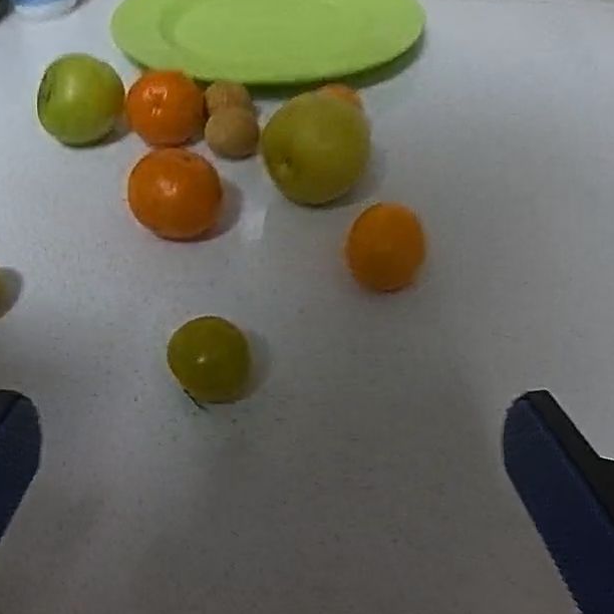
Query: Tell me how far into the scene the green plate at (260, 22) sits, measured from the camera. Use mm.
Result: I'd say 439 mm.
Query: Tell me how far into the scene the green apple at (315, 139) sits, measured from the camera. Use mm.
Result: I'd say 267 mm.
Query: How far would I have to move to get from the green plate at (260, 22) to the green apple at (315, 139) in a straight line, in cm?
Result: Straight line: 20.5 cm.
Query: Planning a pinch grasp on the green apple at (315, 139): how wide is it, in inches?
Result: Around 2.0 in across.
